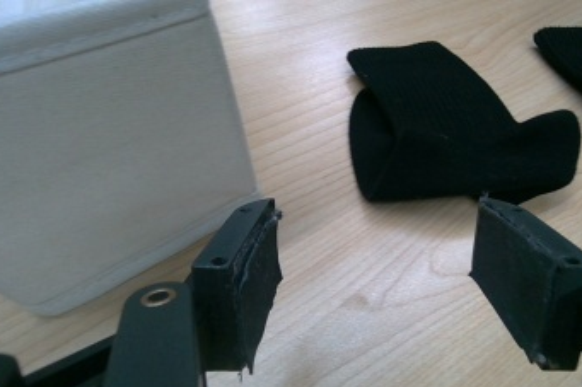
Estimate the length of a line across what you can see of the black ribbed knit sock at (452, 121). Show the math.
Physical size ≈ 11.6 cm
Edges: (349, 121), (576, 123)
Size in pixels = √((576 − 349)² + (123 − 121)²) = 227 px
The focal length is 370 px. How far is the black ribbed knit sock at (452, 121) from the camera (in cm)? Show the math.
Depth = focal length × physical size ÷ size in pixels = 370 × 11.6 ÷ 227 = 18.9 cm
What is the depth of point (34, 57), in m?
0.087
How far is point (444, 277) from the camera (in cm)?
16.1
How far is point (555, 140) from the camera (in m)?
0.186
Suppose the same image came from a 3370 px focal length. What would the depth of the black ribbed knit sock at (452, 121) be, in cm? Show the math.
Depth = focal length × physical size ÷ size in pixels = 3370 × 11.6 ÷ 227 = 172.2 cm
